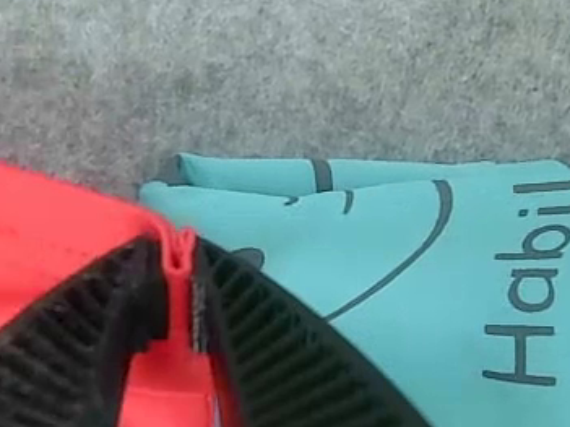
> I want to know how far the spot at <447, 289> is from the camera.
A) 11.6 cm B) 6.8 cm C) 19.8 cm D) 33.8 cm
C) 19.8 cm
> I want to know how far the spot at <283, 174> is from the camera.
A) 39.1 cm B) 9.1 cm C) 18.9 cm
C) 18.9 cm
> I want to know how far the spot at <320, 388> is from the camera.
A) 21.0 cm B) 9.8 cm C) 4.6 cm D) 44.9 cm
B) 9.8 cm
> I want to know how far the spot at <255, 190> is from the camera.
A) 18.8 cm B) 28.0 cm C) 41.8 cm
A) 18.8 cm
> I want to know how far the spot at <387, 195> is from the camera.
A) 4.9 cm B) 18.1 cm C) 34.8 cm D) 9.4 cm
B) 18.1 cm
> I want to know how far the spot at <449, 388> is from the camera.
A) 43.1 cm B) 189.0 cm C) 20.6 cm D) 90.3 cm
C) 20.6 cm
